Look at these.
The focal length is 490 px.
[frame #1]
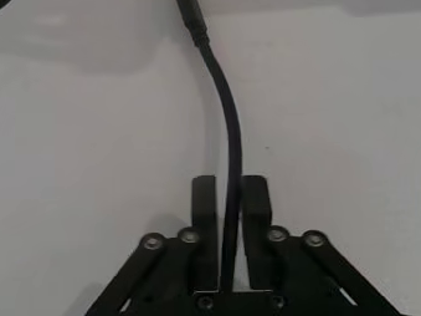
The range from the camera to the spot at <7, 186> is 20.3 cm.
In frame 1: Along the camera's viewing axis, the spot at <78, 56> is 22.3 cm out.
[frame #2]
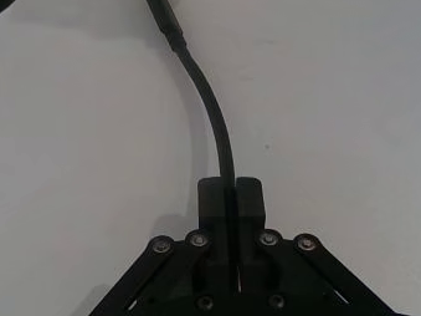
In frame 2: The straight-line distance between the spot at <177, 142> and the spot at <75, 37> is 7.6 cm.
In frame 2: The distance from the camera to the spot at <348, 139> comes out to 21.5 cm.
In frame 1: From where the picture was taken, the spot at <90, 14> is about 23.1 cm away.
